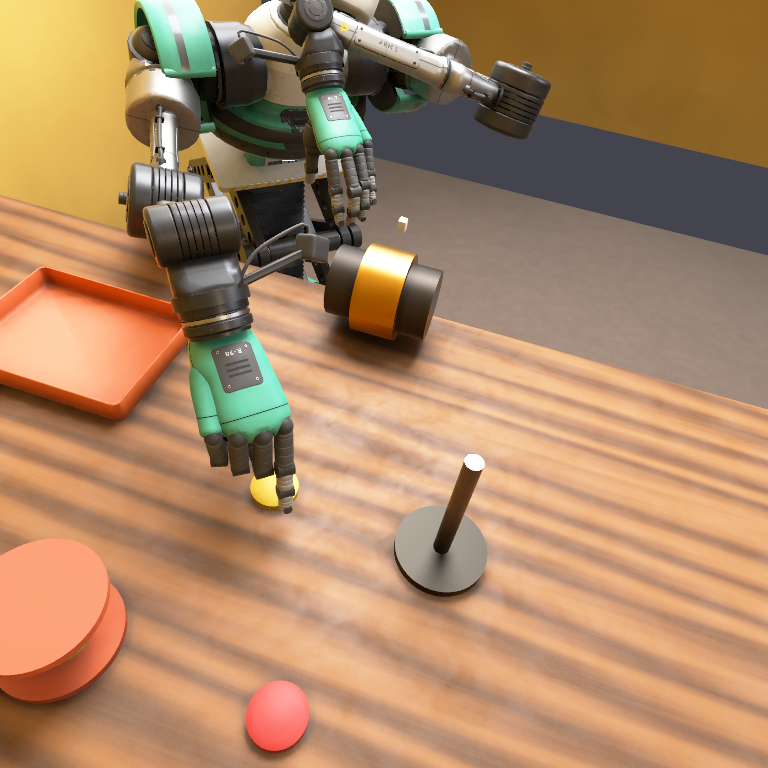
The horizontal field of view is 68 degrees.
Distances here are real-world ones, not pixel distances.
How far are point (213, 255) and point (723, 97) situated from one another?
3652 mm

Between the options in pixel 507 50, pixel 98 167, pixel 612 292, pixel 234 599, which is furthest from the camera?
pixel 507 50

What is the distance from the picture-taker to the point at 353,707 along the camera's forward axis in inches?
18.01

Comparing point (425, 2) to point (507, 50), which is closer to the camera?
point (425, 2)

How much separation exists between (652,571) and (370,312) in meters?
0.409

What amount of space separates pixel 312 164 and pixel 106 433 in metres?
0.473

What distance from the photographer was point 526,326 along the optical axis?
208.0 cm

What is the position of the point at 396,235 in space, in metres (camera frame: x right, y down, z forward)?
(0.052, -0.620, 2.391)

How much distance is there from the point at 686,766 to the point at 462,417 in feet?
1.236

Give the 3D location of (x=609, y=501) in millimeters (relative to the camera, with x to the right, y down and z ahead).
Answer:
(245, 127, 622)

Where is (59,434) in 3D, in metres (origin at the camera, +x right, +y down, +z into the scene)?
(-0.340, 0.053, 0.600)

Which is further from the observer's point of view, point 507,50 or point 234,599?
point 507,50

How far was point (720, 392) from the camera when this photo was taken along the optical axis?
6.419 ft

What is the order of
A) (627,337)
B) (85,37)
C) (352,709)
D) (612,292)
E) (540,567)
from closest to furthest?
(352,709) → (540,567) → (85,37) → (627,337) → (612,292)

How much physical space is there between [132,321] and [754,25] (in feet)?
11.646

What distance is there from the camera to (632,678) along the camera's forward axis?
0.497 m

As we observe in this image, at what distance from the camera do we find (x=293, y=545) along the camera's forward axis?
1.789 feet

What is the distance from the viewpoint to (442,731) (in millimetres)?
453

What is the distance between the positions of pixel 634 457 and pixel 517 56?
130.78 inches

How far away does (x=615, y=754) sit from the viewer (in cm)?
45.6

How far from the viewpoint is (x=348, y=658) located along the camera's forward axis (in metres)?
0.482

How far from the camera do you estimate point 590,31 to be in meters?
3.118

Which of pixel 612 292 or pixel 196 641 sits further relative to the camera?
pixel 612 292
